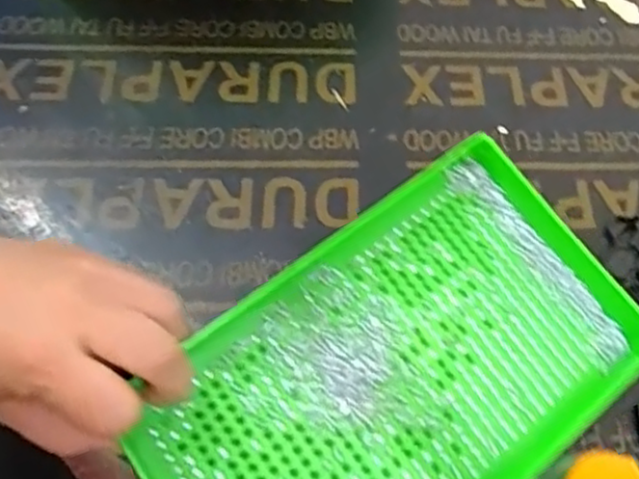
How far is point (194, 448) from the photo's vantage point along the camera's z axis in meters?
0.36

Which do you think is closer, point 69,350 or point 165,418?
point 69,350

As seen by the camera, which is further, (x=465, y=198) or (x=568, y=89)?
(x=568, y=89)

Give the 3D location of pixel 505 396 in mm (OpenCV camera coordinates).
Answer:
(98, 81, 382)

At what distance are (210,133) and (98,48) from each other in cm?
11.2

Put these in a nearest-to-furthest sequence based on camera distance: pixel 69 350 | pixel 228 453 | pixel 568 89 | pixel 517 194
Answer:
pixel 69 350 → pixel 228 453 → pixel 517 194 → pixel 568 89

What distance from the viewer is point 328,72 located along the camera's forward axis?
0.51 m

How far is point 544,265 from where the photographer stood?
15.90 inches

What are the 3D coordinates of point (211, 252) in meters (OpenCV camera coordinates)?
(-0.066, 0.006, 0.448)

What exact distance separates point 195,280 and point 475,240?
171 millimetres

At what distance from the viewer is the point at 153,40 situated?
51.7 cm

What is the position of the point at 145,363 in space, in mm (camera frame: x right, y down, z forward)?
(-71, 49, 306)

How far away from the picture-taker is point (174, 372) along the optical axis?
0.31 meters

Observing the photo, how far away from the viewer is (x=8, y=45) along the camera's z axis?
0.51 metres

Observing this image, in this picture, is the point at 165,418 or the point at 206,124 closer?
the point at 165,418

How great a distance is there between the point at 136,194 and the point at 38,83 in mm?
115

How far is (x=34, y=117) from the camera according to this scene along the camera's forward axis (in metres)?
0.49

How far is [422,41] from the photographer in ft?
1.72

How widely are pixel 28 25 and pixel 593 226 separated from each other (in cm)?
42.6

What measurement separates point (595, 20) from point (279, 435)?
399 millimetres

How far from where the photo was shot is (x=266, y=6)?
53.4cm

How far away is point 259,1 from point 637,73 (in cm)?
29.9

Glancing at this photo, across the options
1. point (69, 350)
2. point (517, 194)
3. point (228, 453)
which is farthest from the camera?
point (517, 194)
